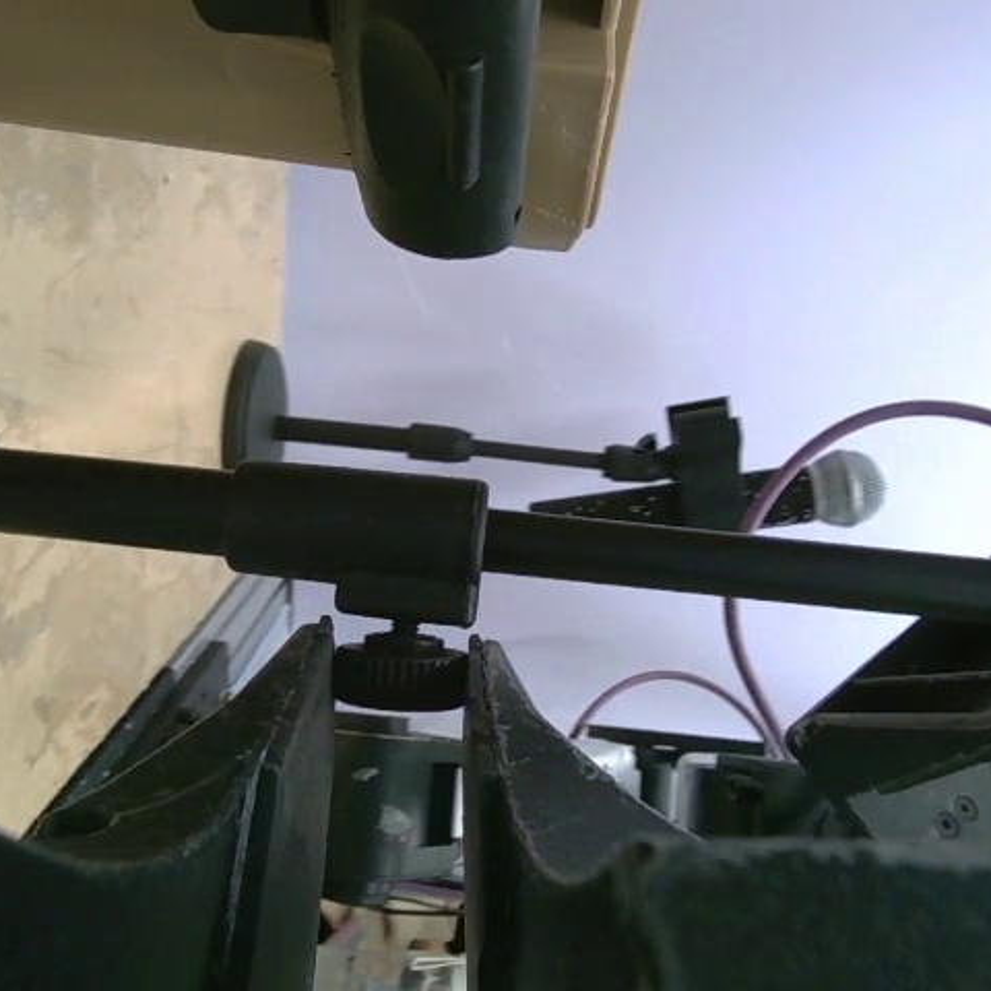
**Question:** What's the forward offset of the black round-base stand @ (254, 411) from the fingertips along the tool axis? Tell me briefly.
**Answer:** Roughly 334 mm.

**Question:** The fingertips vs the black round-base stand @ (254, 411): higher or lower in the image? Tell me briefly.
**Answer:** The fingertips are lower in the image.

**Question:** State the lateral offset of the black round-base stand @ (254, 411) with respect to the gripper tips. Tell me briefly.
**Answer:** Should be 112 mm to the left.

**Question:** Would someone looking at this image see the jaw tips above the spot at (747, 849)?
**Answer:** Yes.

